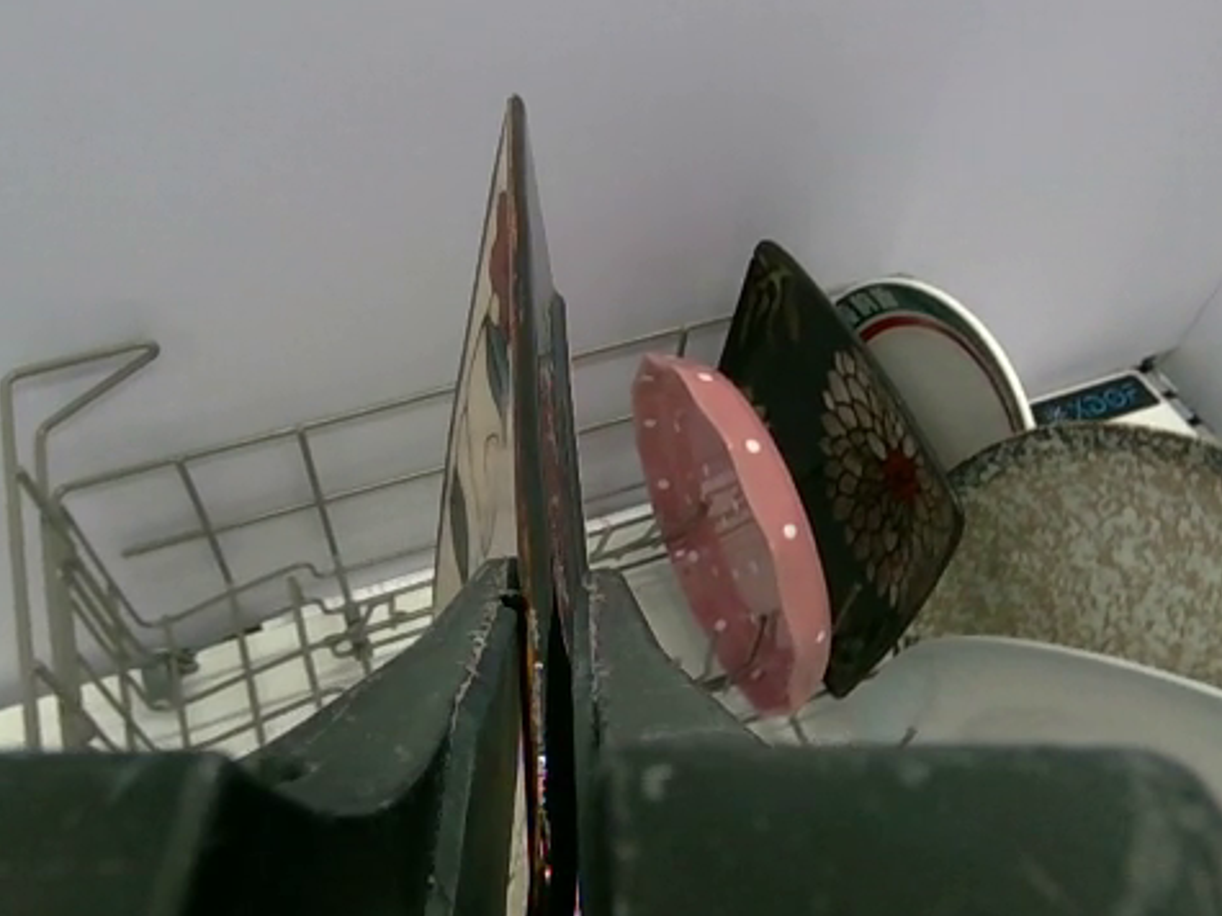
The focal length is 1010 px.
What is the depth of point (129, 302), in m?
0.422
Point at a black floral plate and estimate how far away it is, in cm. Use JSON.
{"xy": [886, 521], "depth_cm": 49.9}
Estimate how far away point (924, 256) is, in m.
0.605
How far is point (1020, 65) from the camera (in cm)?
51.2
